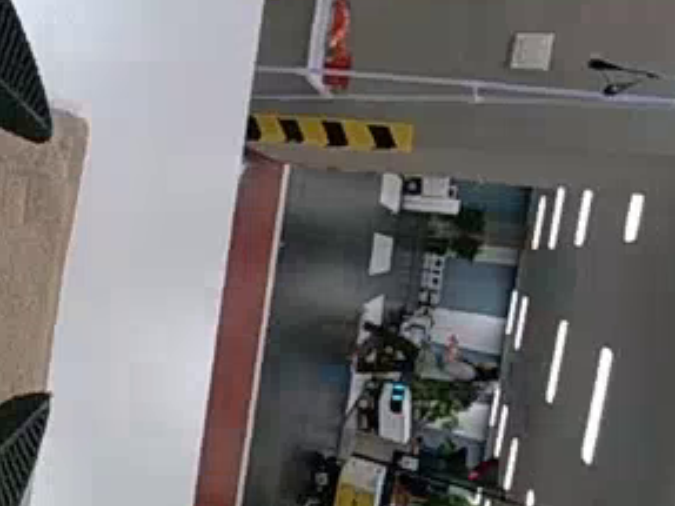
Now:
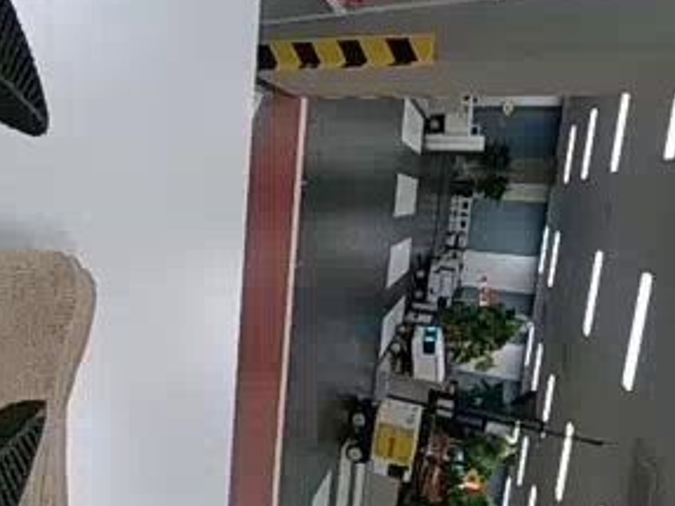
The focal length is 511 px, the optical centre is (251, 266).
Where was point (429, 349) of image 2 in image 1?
[396, 408]
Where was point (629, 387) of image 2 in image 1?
[588, 461]
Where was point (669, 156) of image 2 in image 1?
[629, 239]
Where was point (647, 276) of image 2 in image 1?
[608, 351]
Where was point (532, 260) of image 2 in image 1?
[501, 321]
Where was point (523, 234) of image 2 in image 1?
[493, 295]
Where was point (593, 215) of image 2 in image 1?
[559, 285]
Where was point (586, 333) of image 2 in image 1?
[549, 400]
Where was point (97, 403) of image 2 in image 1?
out of view
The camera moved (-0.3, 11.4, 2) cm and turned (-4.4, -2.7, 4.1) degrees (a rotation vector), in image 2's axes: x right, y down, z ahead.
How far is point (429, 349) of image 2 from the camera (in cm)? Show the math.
Same point in image 1: (396, 408)
Lens distortion: small
Corrected for the turn = (396, 408) rotated by (4.4, 2.7, -4.1) degrees = (428, 357)
Disparity in y = 357 - 349 = 8 px, too small to triangulate
Depth by eye ≈ 709.3 cm
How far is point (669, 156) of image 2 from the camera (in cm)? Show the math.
Same point in image 1: (629, 239)
Lens distortion: small
Corrected for the turn = (629, 239) rotated by (4.4, 2.7, -4.1) degrees = (667, 168)
Disparity in y = 168 - 156 = 12 px
Pixels from centre = 168 - 266 = -98 px
Depth = (focal length × move down - pixels from centre × move ahead) / disparity = (511 × 11.4 - (-98) × 2) / 12 = (5825.4 - (-196)) / 12 = 6021.4 / 12 = 501.8 cm
